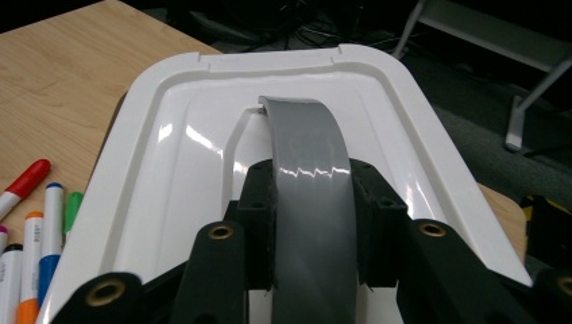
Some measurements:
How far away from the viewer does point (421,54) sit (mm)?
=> Around 1918 millimetres
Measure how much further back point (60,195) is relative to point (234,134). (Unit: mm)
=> Around 85 millimetres
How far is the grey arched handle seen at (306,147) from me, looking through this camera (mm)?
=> Around 106 millimetres
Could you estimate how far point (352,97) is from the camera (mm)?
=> Around 242 millimetres
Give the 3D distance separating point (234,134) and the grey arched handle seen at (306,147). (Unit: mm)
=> Around 118 millimetres
